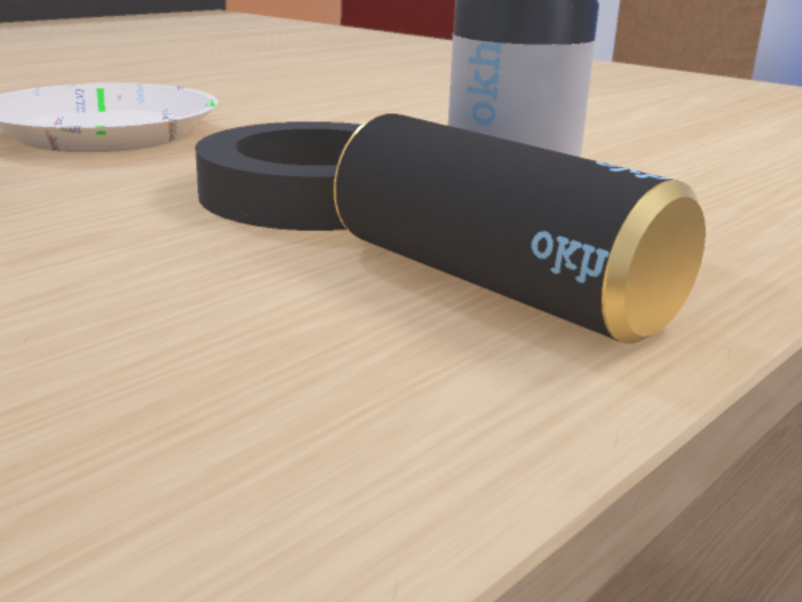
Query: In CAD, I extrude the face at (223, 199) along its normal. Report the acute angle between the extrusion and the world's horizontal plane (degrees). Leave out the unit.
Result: 0
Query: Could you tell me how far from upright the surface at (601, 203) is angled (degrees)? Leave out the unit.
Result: 50
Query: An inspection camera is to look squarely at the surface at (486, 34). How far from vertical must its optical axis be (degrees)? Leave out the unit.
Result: 90
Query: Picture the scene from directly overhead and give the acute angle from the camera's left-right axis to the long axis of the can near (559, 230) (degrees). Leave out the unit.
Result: 47
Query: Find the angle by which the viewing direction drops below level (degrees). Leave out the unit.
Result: 23
